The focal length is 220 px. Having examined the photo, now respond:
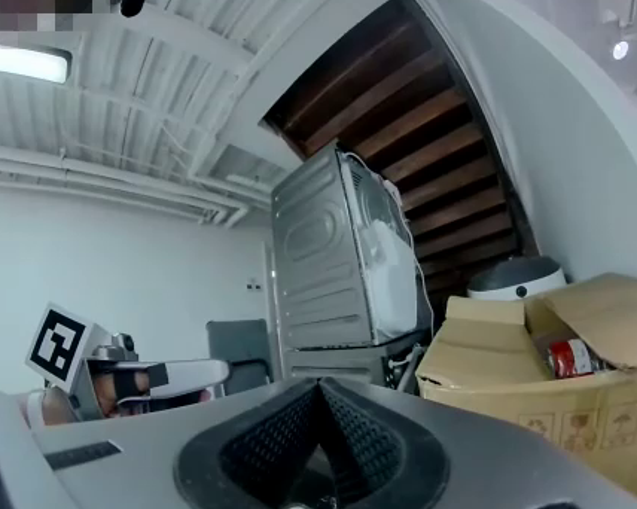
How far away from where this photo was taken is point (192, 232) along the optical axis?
2.225m

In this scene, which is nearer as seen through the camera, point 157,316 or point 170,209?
point 157,316

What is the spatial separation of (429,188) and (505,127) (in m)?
0.712

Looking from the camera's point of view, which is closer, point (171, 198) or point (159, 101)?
point (159, 101)

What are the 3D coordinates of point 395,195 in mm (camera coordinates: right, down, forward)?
(413, -321, 1162)

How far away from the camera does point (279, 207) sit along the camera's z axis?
1.112 m

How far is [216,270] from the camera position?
2.266 metres

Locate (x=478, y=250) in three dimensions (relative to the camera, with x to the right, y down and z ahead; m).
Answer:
(1.465, -0.044, 1.795)

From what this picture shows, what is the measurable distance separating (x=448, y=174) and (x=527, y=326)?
1.348 metres

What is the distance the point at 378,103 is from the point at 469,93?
1.887 feet

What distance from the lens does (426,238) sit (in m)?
1.971

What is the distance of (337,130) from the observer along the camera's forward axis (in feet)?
4.897

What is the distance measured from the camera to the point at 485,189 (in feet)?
4.874

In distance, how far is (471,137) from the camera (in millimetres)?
1233

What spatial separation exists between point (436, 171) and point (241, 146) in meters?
1.507

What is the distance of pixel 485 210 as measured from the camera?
1.540m

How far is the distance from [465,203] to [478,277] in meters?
0.845

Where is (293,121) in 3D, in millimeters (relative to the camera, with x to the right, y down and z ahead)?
(-184, -971, 1511)

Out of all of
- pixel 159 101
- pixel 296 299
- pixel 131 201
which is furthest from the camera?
pixel 131 201

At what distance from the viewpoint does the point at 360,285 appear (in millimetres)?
742

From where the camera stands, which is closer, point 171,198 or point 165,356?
point 165,356

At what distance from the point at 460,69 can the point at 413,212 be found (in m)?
1.137

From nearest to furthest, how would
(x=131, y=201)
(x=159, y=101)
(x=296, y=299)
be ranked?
(x=296, y=299), (x=159, y=101), (x=131, y=201)
